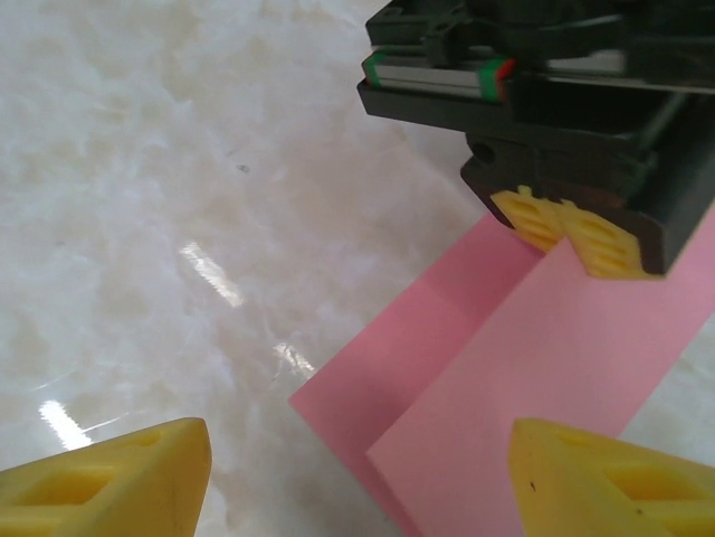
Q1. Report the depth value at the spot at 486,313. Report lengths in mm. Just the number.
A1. 182

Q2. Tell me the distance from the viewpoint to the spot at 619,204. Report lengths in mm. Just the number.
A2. 89

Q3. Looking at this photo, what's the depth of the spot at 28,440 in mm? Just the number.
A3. 157

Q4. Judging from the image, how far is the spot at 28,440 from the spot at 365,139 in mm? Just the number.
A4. 180

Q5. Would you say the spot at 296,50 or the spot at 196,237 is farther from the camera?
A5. spot at 296,50

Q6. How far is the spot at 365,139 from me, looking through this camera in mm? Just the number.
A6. 204

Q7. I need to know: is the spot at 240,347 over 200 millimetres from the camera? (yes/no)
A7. no

